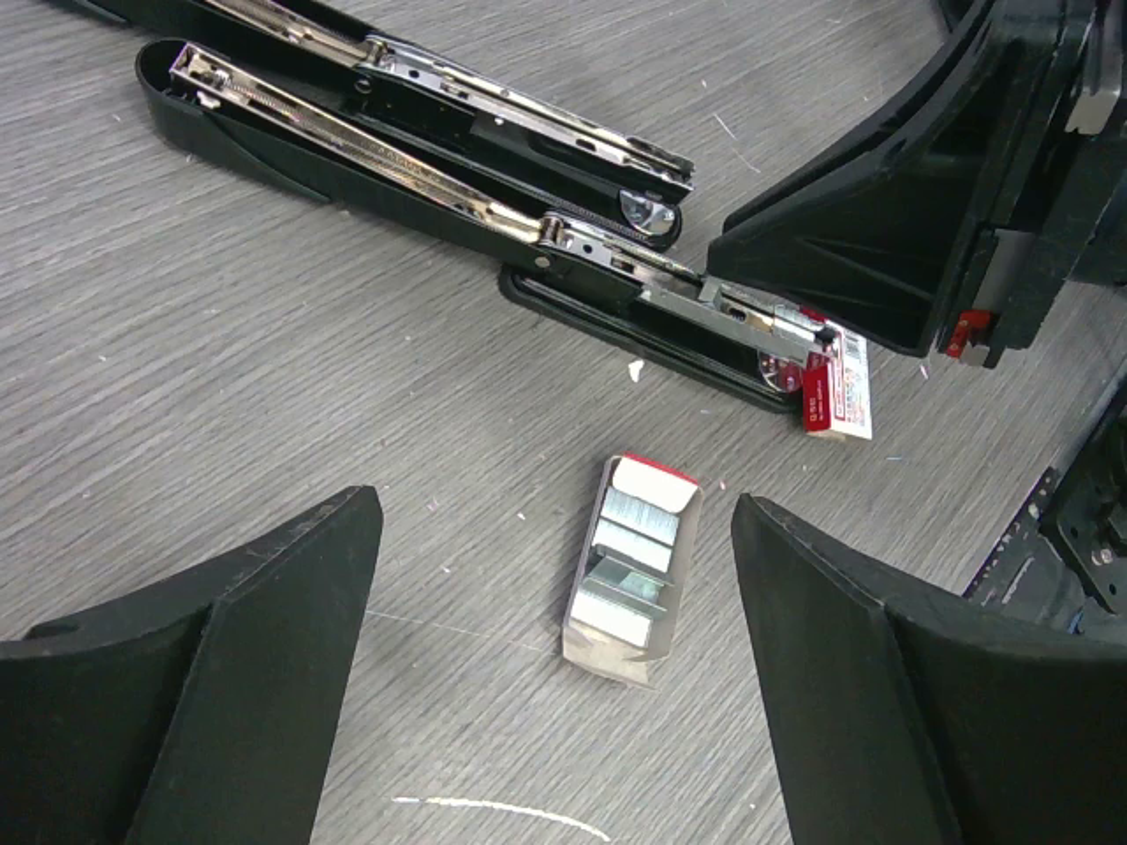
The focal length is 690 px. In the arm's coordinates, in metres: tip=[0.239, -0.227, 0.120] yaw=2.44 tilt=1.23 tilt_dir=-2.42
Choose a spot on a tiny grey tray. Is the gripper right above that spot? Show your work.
Tiny grey tray: pixel (608, 657)
Going straight down, the gripper lands at: (434, 559)
Gap right in the image ~ 0.063 m
Gap up in the image ~ -0.032 m
Image right, in the arm's axes = (cos(yaw), sin(yaw)) = (cos(2.44), sin(2.44)) = (-0.764, 0.645)
Image up, in the arm's axes = (-sin(yaw), cos(yaw)) = (-0.645, -0.764)
Move = gap right * image right + gap up * image up = 0.063 * (-0.764, 0.645) + (-0.032) * (-0.645, -0.764) = (-0.027, 0.065) m
New position = tip + move = (0.239, -0.227) + (-0.027, 0.065) = (0.212, -0.162) m
Distance to move = sqrt((-0.027)**2 + 0.065**2) = 0.070 m
Lined up (within 0.02 m)? 0.070 >= 0.02, so no
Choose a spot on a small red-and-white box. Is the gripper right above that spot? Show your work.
Small red-and-white box: pixel (844, 377)
Going straight down, the gripper lands at: (434, 559)
Gap right in the image ~ 0.177 m
Gap up in the image ~ 0.091 m
Image right, in the arm's axes = (cos(yaw), sin(yaw)) = (cos(2.44), sin(2.44)) = (-0.764, 0.645)
Image up, in the arm's axes = (-sin(yaw), cos(yaw)) = (-0.645, -0.764)
Move = gap right * image right + gap up * image up = 0.177 * (-0.764, 0.645) + 0.091 * (-0.645, -0.764) = (-0.194, 0.045) m
New position = tip + move = (0.239, -0.227) + (-0.194, 0.045) = (0.045, -0.182) m
Distance to move = sqrt((-0.194)**2 + 0.045**2) = 0.199 m
Lined up (within 0.02 m)? 0.199 >= 0.02, so no
